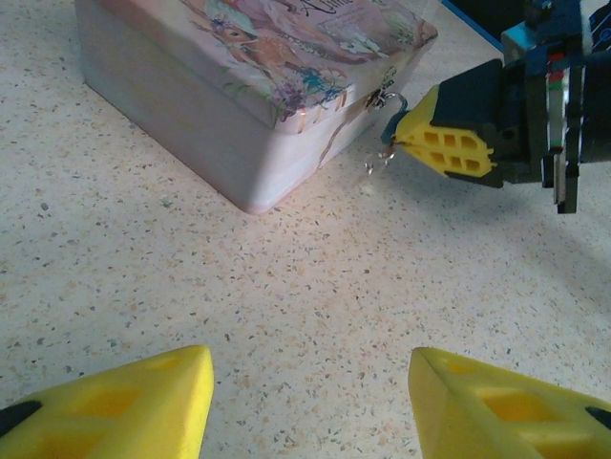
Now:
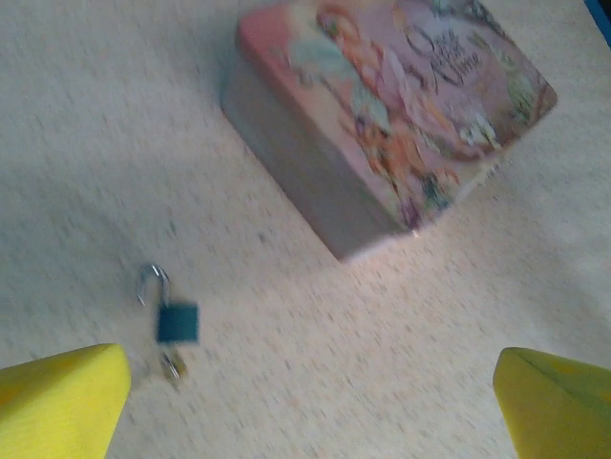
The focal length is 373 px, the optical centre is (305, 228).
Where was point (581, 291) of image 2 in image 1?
[530, 211]
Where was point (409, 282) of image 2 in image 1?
[353, 226]
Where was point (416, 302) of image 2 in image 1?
[368, 244]
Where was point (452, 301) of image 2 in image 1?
[407, 238]
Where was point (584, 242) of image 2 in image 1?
hidden
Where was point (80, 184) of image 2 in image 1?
out of view
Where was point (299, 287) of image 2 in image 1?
[224, 249]
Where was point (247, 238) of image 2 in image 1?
[148, 207]
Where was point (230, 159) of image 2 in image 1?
[114, 134]
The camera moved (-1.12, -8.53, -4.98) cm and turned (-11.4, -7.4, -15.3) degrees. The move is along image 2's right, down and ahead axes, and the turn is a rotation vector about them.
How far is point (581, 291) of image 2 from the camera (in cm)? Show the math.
Match in image 1: (530, 211)
Lens distortion: small
Corrected for the turn = (530, 211) rotated by (11.4, 7.4, 15.3) degrees = (611, 205)
Parallax in y = 205 − 291 = -86 px
Pixels from centre = 205 − 228 = -23 px
Depth = (focal length × move down − pixels from centre × move ahead) ÷ parallax = (373 × (-8.53) − (-23) × (-4.98)) ÷ (-86) = (-3181.69 − 114.54) ÷ (-86) = -3296.23 ÷ (-86) = 38.3 cm
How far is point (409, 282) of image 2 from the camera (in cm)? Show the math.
Match in image 1: (353, 226)
Lens distortion: small
Corrected for the turn = (353, 226) rotated by (11.4, 7.4, 15.3) degrees = (413, 171)
Parallax in y = 171 − 282 = -111 px
Pixels from centre = 171 − 228 = -57 px
Depth = (focal length × move down − pixels from centre × move ahead) ÷ parallax = (373 × (-8.53) − (-57) × (-4.98)) ÷ (-111) = (-3181.69 − 283.86) ÷ (-111) = -3465.55 ÷ (-111) = 31.2 cm
